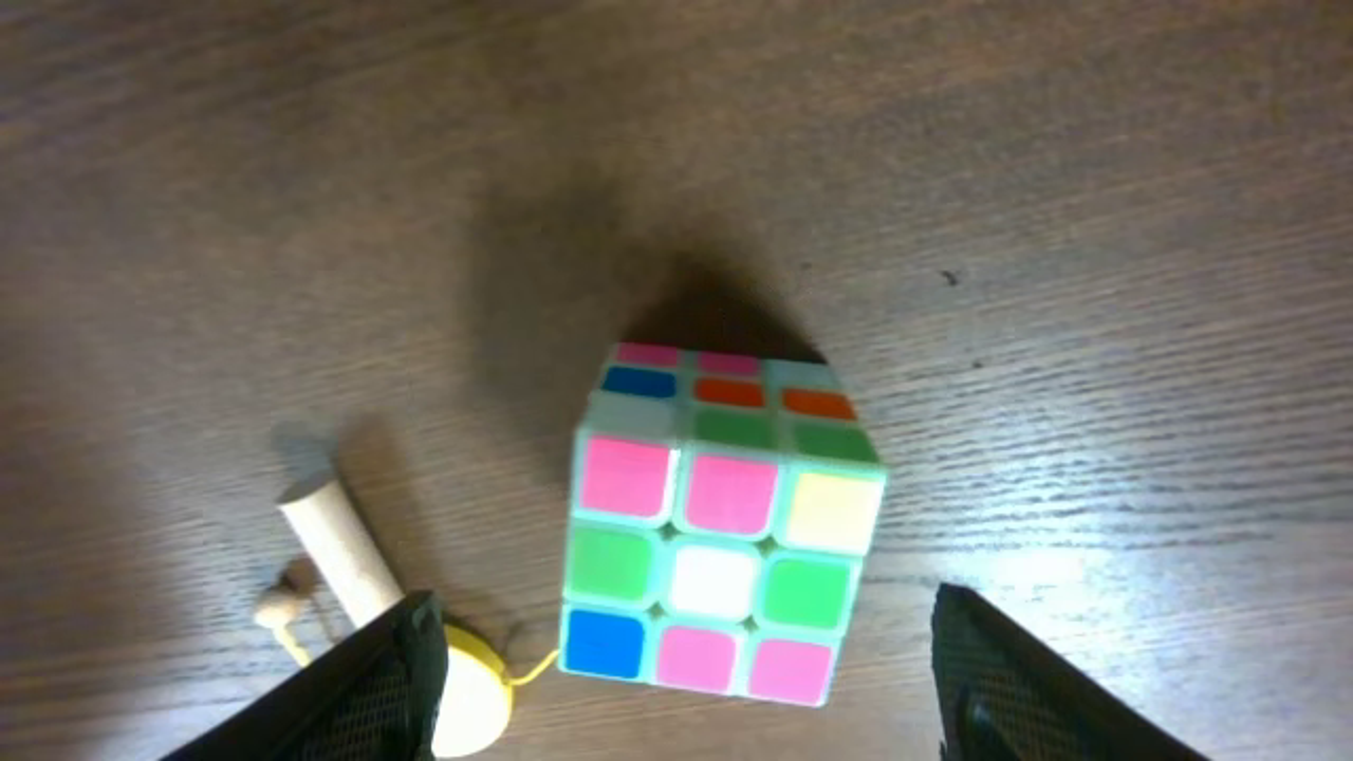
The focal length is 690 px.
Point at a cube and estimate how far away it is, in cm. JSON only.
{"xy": [730, 474], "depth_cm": 12.5}
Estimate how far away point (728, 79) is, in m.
0.15
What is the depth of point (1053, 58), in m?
0.15
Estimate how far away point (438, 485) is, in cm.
19.3
